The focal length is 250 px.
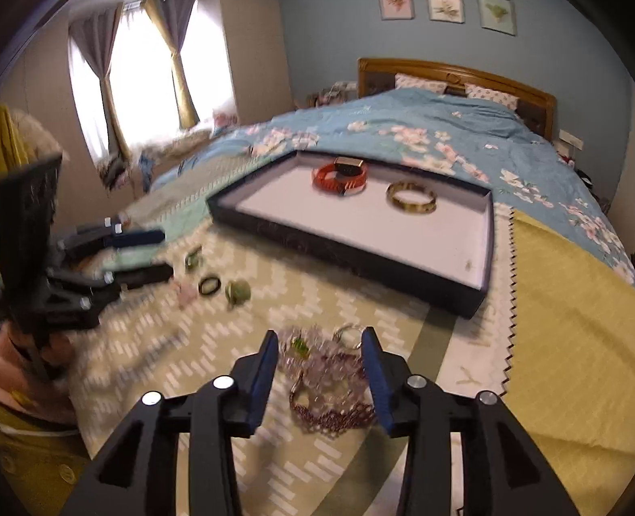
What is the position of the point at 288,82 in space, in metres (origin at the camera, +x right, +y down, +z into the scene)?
(-0.341, -2.073, 2.369)

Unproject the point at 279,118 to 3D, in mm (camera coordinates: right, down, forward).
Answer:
(-206, -766, 1191)

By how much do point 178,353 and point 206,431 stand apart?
13.0cm

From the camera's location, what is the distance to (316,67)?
2.120 meters

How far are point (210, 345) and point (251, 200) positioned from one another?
0.686ft

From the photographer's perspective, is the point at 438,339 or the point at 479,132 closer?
the point at 438,339

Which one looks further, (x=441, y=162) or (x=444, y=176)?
(x=441, y=162)

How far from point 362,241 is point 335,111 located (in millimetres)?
1216

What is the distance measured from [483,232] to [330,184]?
0.187m

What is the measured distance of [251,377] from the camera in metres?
0.080

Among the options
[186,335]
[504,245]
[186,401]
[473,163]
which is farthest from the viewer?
[473,163]

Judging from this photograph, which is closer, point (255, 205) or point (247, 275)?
point (247, 275)

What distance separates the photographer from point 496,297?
16.5 cm

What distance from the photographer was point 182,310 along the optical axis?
0.608 feet

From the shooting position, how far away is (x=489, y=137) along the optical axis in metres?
0.921

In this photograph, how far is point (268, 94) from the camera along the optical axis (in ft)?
7.412

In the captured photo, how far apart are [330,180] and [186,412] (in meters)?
0.281

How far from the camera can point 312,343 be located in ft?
0.514

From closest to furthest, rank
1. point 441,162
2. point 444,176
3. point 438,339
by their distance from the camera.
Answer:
point 438,339
point 444,176
point 441,162

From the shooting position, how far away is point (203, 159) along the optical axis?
864 mm

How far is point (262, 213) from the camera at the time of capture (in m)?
0.286

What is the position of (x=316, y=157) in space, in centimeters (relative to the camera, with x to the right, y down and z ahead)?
(-0.2, -15.8, 36.5)

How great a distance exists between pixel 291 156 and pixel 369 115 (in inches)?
29.75
